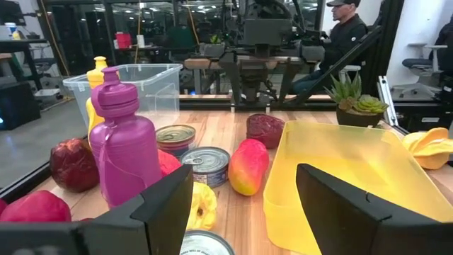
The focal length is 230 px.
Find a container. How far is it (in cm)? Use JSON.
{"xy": [362, 154], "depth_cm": 41.9}
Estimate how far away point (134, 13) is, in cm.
376.0
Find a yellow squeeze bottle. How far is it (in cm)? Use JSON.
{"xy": [95, 75], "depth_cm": 35.7}
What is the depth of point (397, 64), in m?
3.531
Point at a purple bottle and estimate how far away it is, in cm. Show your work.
Position in the image: (123, 142)
Endpoints: (91, 141), (154, 127)
Span in pixels = √((154 - 91)² + (141 - 127)²) = 65 px
Real span ≈ 6.7 cm
Depth = focal length × real span / span in pixels = 230 × 6.7 / 65 = 23.7 cm
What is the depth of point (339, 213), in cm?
7.4
